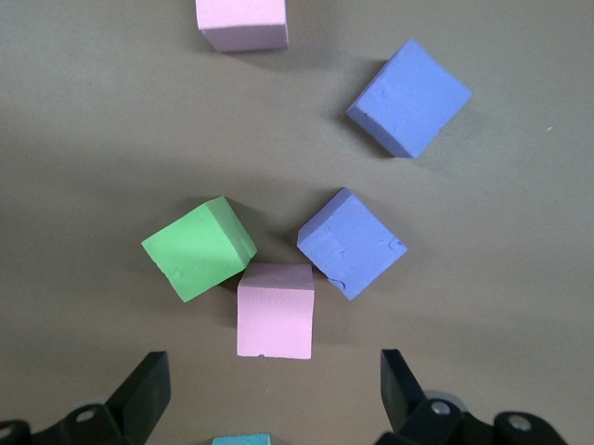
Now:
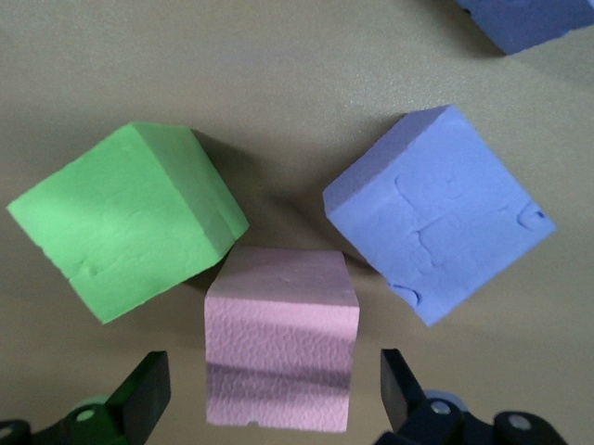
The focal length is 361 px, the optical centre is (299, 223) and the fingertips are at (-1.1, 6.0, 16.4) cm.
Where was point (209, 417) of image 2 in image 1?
[238, 352]
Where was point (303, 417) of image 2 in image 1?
[287, 350]
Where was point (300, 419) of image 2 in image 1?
[286, 351]
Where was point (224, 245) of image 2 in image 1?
[246, 260]
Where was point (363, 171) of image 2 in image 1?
[316, 222]
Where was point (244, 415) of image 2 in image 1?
[256, 350]
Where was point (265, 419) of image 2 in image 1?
[268, 352]
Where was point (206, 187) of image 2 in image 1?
[235, 230]
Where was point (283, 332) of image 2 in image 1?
[277, 303]
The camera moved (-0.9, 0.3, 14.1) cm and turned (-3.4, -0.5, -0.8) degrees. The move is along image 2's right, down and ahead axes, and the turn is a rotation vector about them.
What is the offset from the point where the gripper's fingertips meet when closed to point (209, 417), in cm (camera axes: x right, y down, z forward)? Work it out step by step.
Match in image 1: (238, 352)
Lens distortion: small
Corrected for the turn = (238, 352) rotated by (3.4, 0.5, 0.8) degrees = (241, 327)
Parallax in y = 327 - 417 = -90 px
Pixels from centre = 327 - 223 = 104 px
Depth = (focal length * move down - pixels from centre * move ahead) / parallax = (361 * 0.3 - 104 * 14.1) / (-90) = (108.3 - 1466.4) / (-90) = -1358.1 / (-90) = 15.1 cm
Right of the camera = (x - centre x) * depth / focal length = (209 - 299) * 15.1 / 361 = -3.8 cm
Down from the camera = (y - centre y) * depth / focal length = (417 - 223) * 15.1 / 361 = 8.1 cm
From the fingertips = (right, down, depth) - fingertips = (-3.8, 8.1, 15.1) - (-1.1, 6.0, 16.4) = (-2.7, 2.1, -1.3) cm
If I closed now, would that point be between the fingertips? no
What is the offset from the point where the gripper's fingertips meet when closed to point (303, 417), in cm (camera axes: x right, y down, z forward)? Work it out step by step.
Match in image 1: (287, 350)
Lens distortion: small
Corrected for the turn = (287, 350) rotated by (3.4, 0.5, 0.8) degrees = (289, 326)
Parallax in y = 326 - 417 = -91 px
Pixels from centre = 326 - 223 = 103 px
Depth = (focal length * move down - pixels from centre * move ahead) / parallax = (361 * 0.3 - 103 * 14.1) / (-91) = (108.3 - 1452.3) / (-91) = -1344 / (-91) = 14.8 cm
Right of the camera = (x - centre x) * depth / focal length = (303 - 299) * 14.8 / 361 = 0.2 cm
Down from the camera = (y - centre y) * depth / focal length = (417 - 223) * 14.8 / 361 = 8.0 cm
From the fingertips = (right, down, depth) - fingertips = (0.2, 8.0, 14.8) - (-1.1, 6.0, 16.4) = (1.3, 2.0, -1.6) cm
If I closed now, would that point be between the fingertips? no
